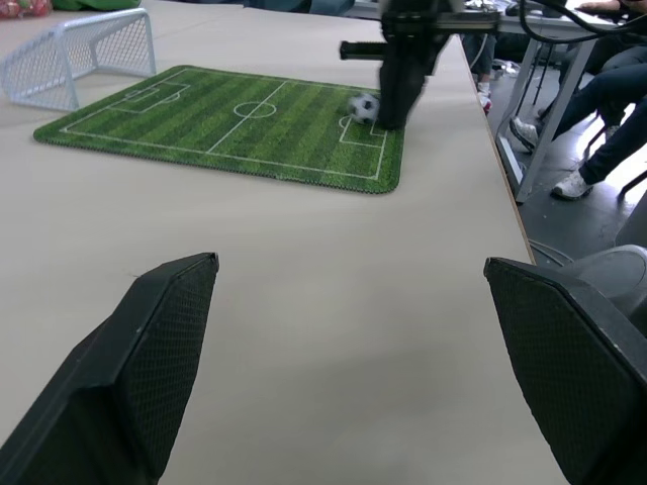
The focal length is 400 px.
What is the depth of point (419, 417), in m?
0.117
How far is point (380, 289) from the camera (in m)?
0.159
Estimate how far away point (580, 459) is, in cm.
6.6
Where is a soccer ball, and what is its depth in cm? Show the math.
Location: (362, 105)
Edge pixels: (348, 109), (378, 109)
Apparent size = 378 - 348 = 30 px
True size ≈ 2.3 cm
Depth = focal length * true size / apparent size = 400 * 2.3 / 30 = 30.7 cm
